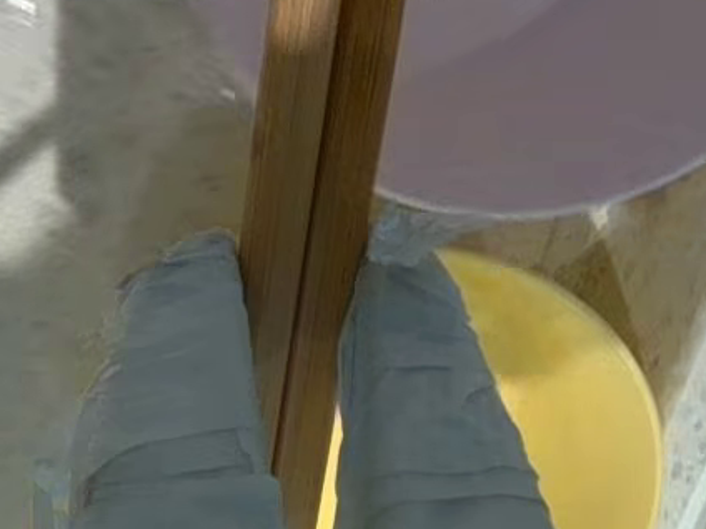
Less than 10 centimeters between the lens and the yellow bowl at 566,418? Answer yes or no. no
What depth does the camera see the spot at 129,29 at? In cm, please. 20.3 centimeters
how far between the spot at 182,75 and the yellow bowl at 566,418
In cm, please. 10.4 centimeters
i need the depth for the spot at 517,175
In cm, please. 18.7 centimeters
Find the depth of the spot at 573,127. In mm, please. 192 millimeters
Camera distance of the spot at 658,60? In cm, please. 19.7 centimeters
